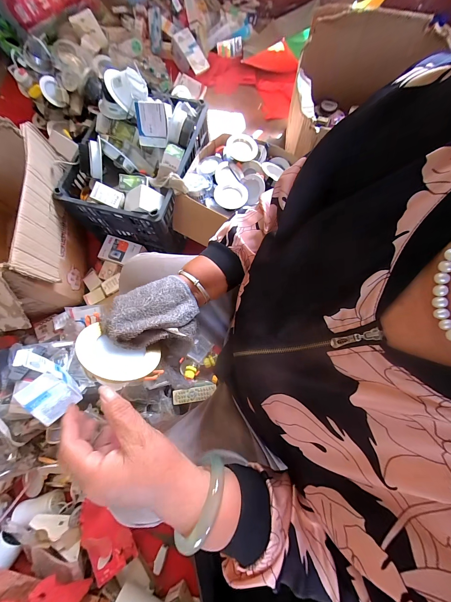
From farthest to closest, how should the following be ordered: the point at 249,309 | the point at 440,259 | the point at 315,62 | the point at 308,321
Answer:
the point at 315,62
the point at 249,309
the point at 308,321
the point at 440,259

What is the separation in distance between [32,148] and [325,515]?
103.6 cm

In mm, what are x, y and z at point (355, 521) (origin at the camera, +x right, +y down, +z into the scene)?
(104, 177, 194)

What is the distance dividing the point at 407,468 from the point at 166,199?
0.742 m

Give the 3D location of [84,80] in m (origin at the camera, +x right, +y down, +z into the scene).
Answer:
(-0.594, -0.929, 1.021)

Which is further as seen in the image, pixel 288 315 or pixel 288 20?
pixel 288 20

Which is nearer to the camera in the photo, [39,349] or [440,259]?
[440,259]

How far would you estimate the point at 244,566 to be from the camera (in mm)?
220

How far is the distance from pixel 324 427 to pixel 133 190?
2.491 ft

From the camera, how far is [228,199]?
71.5 cm

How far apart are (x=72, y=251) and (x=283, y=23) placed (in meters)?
1.727

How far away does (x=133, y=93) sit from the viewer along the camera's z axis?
75.5 cm

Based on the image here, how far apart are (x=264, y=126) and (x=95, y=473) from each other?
1.377 m

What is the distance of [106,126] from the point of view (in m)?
0.842

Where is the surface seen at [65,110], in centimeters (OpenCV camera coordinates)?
(-69.2, -82.3, 104.8)

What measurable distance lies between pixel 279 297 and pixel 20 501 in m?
0.977

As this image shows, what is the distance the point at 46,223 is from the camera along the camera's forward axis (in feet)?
2.295

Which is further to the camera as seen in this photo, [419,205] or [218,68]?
[218,68]

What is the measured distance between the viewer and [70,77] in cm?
99.9

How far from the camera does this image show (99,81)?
1.048 m

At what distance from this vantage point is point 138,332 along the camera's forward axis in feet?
0.924

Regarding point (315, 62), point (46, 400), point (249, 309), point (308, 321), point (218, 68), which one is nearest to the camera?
point (308, 321)

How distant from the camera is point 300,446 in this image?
239 mm
